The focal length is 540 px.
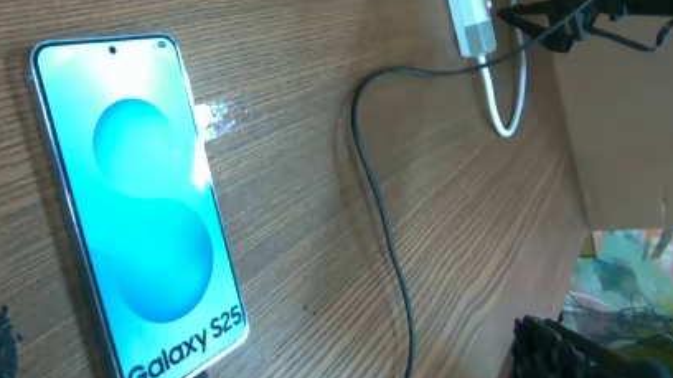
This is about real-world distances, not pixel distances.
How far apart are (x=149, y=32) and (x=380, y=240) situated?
21.7 centimetres

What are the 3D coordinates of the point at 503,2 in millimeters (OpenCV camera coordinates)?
(209, -236, 686)

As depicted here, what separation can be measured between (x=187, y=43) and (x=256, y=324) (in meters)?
0.144

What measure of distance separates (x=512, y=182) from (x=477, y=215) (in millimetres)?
119

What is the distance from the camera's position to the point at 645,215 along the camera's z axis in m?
0.893

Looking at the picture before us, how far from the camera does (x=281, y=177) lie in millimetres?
300

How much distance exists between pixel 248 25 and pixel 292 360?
0.184 meters

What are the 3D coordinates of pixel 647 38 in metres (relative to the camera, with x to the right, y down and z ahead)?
(0.436, -0.213, 0.791)

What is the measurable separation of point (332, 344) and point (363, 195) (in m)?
0.100

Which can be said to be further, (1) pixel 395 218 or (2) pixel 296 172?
(1) pixel 395 218

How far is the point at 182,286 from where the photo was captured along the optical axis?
226mm

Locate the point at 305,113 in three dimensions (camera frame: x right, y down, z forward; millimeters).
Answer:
(-19, -46, 324)

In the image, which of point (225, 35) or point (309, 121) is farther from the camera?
point (309, 121)

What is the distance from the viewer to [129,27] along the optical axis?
0.223m

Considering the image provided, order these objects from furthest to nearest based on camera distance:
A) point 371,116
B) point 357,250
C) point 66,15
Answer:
1. point 371,116
2. point 357,250
3. point 66,15

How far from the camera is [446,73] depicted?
507mm

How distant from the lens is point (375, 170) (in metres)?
0.386

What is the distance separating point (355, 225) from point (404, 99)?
130 millimetres

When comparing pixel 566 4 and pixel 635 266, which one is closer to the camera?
pixel 566 4

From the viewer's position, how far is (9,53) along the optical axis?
0.179m

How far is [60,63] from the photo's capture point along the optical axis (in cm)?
18.8

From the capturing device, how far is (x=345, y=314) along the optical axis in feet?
1.114

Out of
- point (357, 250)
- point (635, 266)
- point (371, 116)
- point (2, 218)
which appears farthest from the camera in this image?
point (635, 266)
